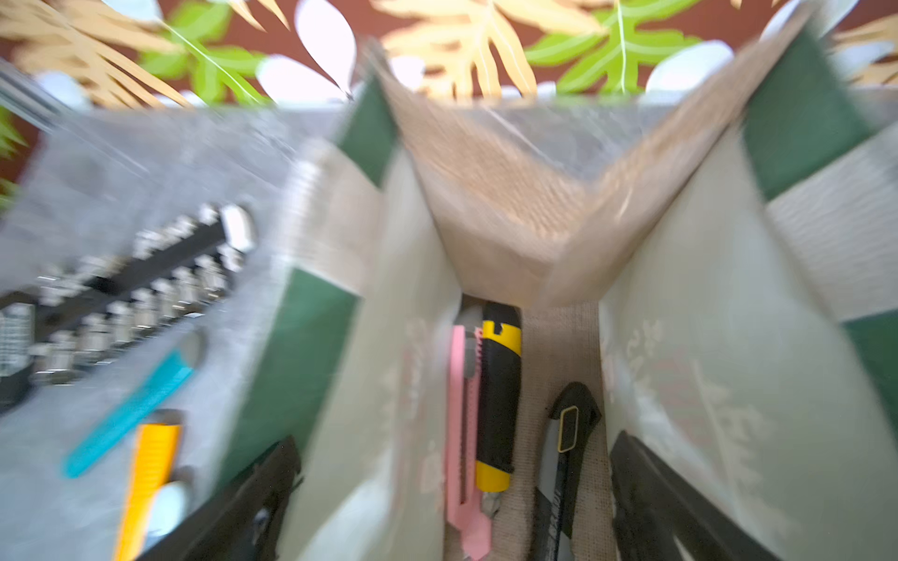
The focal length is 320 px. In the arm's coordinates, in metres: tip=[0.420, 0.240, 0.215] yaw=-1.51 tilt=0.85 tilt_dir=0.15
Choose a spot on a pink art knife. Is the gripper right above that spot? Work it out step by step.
Pink art knife: pixel (462, 427)
Where the gripper would land: (469, 433)
Gap right in the image ≈ -0.006 m
Gap up in the image ≈ 0.004 m
Image right, in the arm's axes = (cos(yaw), sin(yaw)) = (cos(-1.51), sin(-1.51)) = (0.061, -0.998)
Image up, in the arm's axes = (-sin(yaw), cos(yaw)) = (0.998, 0.061)
Move = gap right · image right + gap up · image up = -0.006 · (0.061, -0.998) + 0.004 · (0.998, 0.061) = (0.004, 0.006) m
Goal = tip + move = (0.420, 0.240) + (0.004, 0.006) = (0.424, 0.246) m
Length of the move = √(0.004² + 0.006²) = 0.007 m
Lined up (within 0.02 m)? 0.007 < 0.02, so yes
